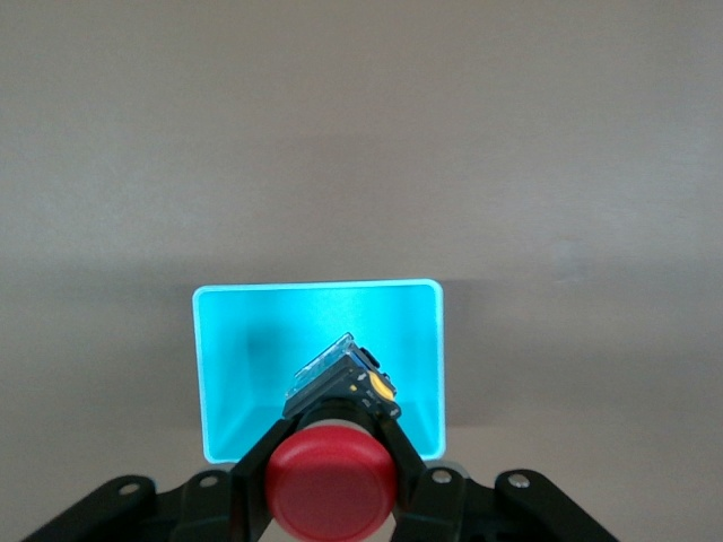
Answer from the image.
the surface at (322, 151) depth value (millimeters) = 308
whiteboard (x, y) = not in frame
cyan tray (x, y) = (226, 338)
